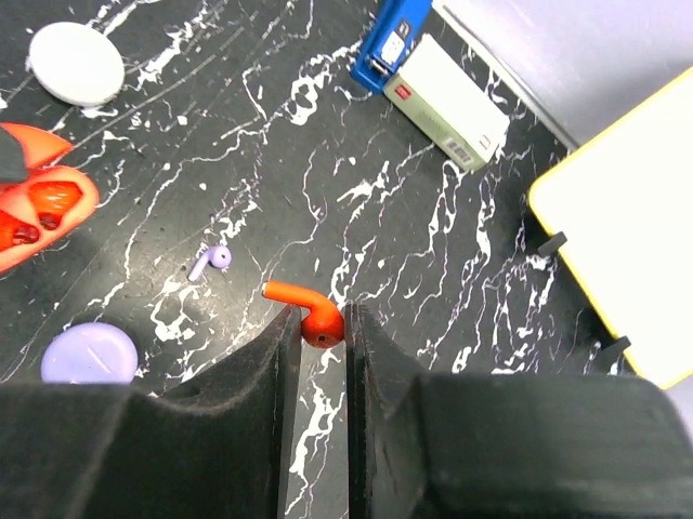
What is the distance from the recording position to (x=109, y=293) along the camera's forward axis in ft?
0.886

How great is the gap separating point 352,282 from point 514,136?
0.257 meters

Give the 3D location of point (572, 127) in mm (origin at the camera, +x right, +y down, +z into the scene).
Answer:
(276, -168, 518)

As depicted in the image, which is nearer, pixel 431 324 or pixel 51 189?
pixel 51 189

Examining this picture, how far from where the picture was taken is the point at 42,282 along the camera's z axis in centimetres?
25.4

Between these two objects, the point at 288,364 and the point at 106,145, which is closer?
the point at 288,364

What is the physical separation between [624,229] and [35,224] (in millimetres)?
482

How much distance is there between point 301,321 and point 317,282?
0.646ft

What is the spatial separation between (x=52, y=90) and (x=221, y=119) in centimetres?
10.3

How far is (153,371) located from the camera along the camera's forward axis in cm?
27.8

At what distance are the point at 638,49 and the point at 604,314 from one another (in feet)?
0.881

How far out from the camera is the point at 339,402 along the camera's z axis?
336mm

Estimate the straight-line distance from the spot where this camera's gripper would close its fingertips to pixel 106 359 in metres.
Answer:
0.170

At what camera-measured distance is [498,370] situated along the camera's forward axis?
41.6 cm

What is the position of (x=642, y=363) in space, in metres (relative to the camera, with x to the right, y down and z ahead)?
(0.330, 0.112, 0.471)

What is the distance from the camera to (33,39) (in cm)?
26.3

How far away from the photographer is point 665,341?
0.465m

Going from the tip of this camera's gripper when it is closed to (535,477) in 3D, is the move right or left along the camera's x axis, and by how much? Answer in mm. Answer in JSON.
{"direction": "right", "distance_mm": 21}

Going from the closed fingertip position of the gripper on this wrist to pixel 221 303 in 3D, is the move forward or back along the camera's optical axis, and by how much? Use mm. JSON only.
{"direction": "forward", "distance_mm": 152}

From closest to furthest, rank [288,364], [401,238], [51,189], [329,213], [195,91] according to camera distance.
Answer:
[288,364] → [51,189] → [195,91] → [329,213] → [401,238]

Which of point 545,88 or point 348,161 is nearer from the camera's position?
point 348,161

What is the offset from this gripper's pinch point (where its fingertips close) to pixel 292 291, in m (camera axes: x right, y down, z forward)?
(-0.011, -0.007, -0.003)

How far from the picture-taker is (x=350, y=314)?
0.420ft

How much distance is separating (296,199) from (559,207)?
26.4 cm

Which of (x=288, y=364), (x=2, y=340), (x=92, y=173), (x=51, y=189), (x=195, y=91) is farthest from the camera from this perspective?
(x=195, y=91)

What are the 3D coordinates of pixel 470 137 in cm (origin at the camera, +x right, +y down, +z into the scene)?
(10.9, -11.1, 37.5)

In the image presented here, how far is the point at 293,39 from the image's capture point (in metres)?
0.346
